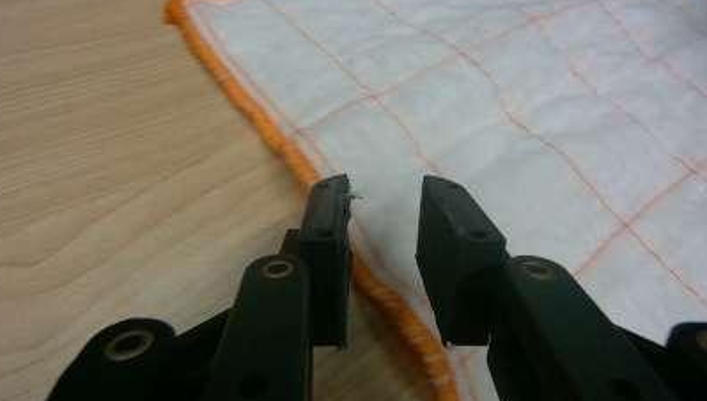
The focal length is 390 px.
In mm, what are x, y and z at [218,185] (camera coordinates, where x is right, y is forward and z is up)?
(-46, 132, 5)

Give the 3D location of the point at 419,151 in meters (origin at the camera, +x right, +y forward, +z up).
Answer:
(0.025, 0.147, 0.019)

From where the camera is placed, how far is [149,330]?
6.0 centimetres

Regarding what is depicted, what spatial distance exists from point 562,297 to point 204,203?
10.7 cm

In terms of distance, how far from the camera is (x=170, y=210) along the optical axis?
12.6 cm

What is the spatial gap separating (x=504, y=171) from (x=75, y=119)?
0.533 ft

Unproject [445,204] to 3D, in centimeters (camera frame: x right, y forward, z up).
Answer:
(2.0, 8.6, -0.1)

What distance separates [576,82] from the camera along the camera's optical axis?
0.175 metres

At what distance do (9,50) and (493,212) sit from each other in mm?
205

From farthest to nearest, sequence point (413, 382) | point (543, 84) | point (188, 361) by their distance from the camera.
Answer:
point (543, 84), point (413, 382), point (188, 361)

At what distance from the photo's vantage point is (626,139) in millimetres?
159

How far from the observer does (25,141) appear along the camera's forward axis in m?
0.135

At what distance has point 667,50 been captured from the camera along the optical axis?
19.3cm

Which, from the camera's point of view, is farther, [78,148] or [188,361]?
[78,148]

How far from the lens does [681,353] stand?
0.057 m

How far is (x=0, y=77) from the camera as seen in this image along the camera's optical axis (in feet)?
0.491

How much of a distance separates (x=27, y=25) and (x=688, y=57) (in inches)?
12.28

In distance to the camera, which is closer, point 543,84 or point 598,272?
point 598,272

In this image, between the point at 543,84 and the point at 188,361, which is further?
the point at 543,84

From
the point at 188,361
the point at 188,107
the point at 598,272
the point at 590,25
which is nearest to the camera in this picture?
the point at 188,361

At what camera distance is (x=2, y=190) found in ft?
0.408

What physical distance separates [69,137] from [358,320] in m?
0.122

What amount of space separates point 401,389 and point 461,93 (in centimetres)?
12.0
